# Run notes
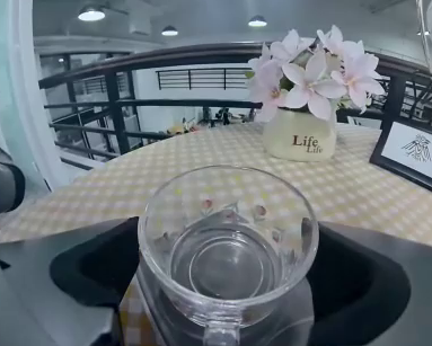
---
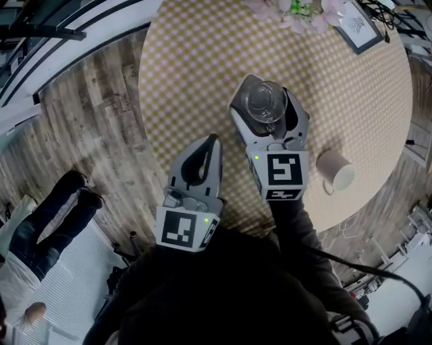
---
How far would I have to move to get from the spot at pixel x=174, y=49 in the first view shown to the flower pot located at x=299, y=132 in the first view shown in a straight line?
0.61 m.
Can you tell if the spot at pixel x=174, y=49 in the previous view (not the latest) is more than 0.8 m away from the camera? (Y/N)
N.
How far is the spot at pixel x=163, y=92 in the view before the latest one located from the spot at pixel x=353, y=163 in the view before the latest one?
6.42 m.
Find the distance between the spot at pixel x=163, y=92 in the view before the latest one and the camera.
5.58 m.
